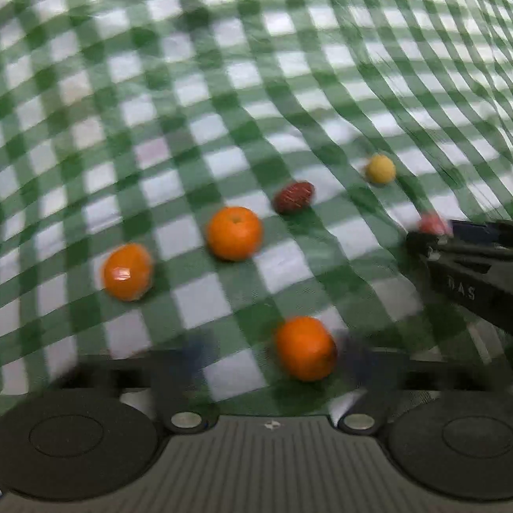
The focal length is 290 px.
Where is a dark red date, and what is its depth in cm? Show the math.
Location: (294, 196)
Opposite edges: (273, 208), (314, 187)
Size in the image = √((314 − 273)² + (208 − 187)²) = 46 px
True size ≈ 3.5 cm
Depth = focal length × true size / size in the image = 290 × 3.5 / 46 = 22.1 cm
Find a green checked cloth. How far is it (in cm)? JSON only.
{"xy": [220, 130], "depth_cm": 26.7}
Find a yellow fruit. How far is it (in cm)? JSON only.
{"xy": [380, 168], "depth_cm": 22.8}
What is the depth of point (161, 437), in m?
0.053
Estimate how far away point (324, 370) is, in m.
0.144
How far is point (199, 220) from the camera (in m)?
0.219
